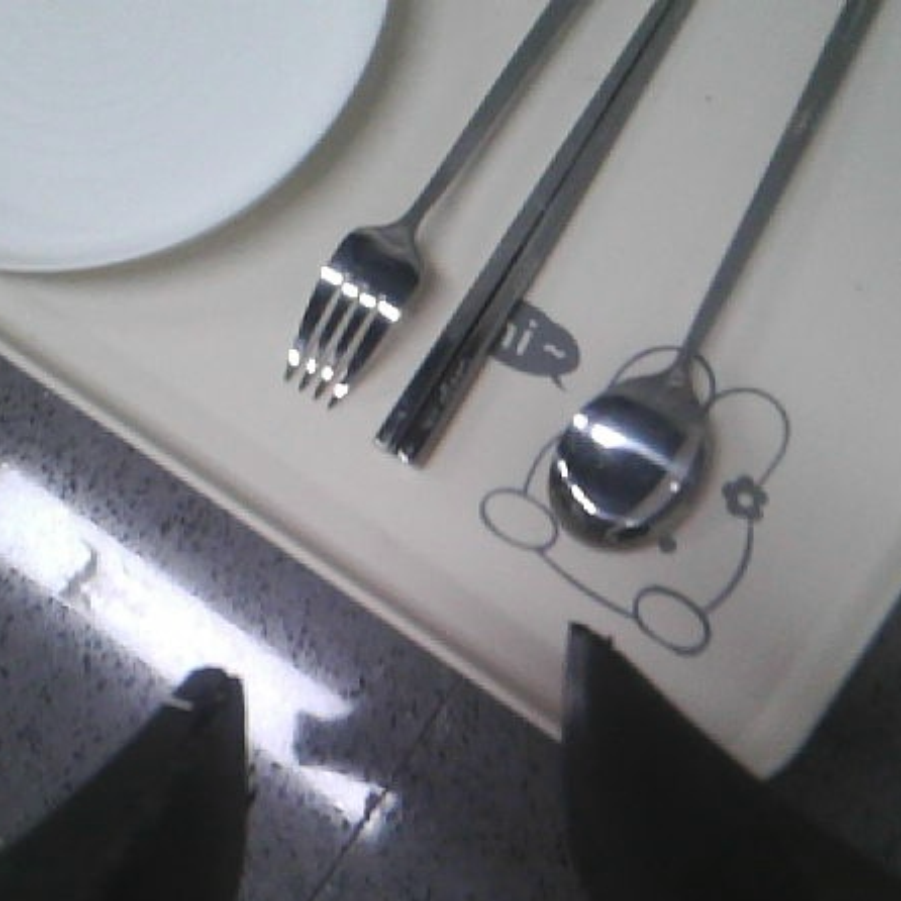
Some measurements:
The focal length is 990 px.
**In this image, how far are the gripper's fingertips from the fork at <364, 291>? Reply in plain English.**
The fingertips are 6.4 in from the fork at <364, 291>.

**how far to the long thin handle at <504, 99> from the fingertips
Reply in plain English.**
It's 8.2 in.

